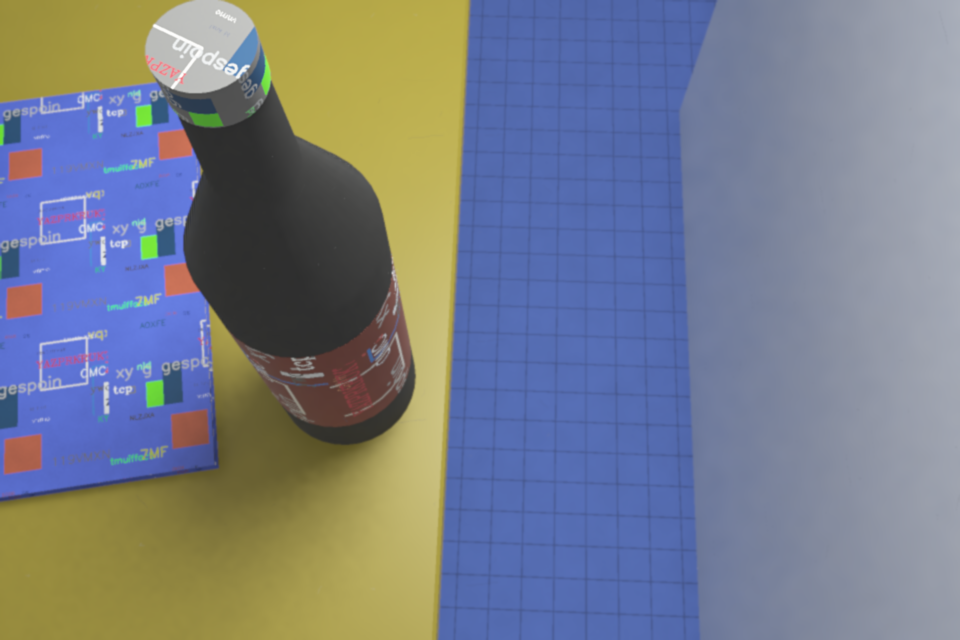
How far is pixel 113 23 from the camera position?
0.626 metres

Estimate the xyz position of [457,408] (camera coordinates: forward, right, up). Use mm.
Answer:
(1516, -35, -138)

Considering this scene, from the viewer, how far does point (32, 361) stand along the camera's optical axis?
0.536m

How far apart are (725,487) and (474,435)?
1.317 ft

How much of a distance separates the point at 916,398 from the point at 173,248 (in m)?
0.526

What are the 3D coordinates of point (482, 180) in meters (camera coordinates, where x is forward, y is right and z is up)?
(1.657, 0.004, 0.237)

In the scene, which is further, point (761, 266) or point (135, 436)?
point (761, 266)

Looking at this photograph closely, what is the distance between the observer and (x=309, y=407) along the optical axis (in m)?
0.459

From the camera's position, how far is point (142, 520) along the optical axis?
515 millimetres

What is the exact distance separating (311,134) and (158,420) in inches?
7.70

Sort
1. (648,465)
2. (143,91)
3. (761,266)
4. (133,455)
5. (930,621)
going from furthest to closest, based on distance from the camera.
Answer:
(648,465)
(761,266)
(930,621)
(143,91)
(133,455)

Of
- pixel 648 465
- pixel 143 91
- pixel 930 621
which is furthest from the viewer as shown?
pixel 648 465

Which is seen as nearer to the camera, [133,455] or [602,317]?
[133,455]

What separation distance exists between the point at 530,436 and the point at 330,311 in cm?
116.6

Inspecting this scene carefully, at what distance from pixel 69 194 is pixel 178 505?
198 mm

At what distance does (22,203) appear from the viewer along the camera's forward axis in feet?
1.872

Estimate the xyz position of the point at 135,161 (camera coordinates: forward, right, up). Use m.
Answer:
(0.580, -0.205, 0.094)

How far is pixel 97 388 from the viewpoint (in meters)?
0.531

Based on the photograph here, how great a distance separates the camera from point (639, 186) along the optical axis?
1.652 m

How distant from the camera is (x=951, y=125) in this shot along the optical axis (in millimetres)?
670

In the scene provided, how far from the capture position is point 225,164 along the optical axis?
0.290 metres

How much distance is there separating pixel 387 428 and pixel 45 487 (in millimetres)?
181

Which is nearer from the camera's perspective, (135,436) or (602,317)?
(135,436)
